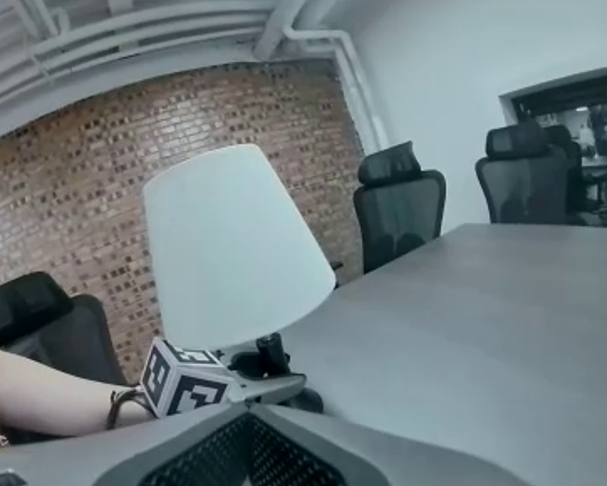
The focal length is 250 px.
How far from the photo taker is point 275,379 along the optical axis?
291mm

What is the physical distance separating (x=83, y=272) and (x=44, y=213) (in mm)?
533

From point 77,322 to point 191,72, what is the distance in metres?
2.037

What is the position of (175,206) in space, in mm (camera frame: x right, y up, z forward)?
(-113, 35, 208)

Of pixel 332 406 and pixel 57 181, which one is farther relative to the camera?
pixel 57 181

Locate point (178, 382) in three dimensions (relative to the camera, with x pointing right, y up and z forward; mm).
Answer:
(-113, -131, 194)

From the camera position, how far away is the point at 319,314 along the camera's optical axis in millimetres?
645

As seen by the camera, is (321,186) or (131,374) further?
(321,186)

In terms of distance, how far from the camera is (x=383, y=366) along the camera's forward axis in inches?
15.60

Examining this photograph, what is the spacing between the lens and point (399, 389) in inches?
13.25

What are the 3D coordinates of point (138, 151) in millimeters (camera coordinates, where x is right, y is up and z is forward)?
(-1171, 711, 1573)

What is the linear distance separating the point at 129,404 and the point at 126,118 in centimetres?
205.6

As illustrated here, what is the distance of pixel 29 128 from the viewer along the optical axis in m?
1.138

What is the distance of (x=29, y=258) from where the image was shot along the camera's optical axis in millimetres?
1161

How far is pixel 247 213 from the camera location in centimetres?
22.0

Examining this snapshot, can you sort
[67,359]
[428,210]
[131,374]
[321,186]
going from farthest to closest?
1. [321,186]
2. [131,374]
3. [428,210]
4. [67,359]

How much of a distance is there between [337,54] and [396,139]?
89.2 centimetres

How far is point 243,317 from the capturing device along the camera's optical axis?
196mm

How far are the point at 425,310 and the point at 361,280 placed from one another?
0.287m

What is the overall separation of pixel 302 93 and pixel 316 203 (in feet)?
3.395

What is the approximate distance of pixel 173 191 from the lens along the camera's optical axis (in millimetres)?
209

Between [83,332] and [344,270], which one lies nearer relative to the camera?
[83,332]

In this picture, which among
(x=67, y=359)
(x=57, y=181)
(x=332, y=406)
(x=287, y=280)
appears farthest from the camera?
(x=57, y=181)
